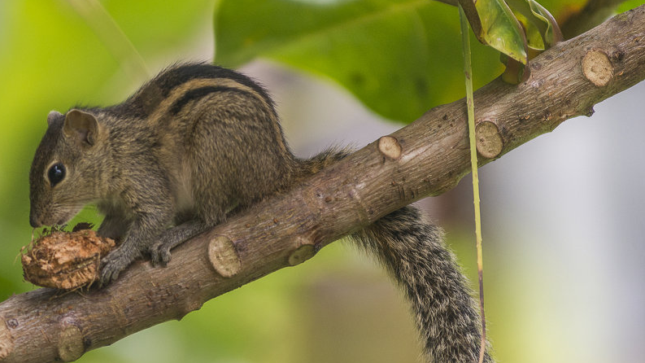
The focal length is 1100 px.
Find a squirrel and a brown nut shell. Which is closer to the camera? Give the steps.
Squirrel: pixel (241, 164), depth ≈ 45.5 cm
Brown nut shell: pixel (64, 259), depth ≈ 38.9 cm
Depths: 38.9 < 45.5
Answer: brown nut shell
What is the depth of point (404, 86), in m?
0.443
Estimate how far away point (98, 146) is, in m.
0.534
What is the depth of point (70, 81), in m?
0.653
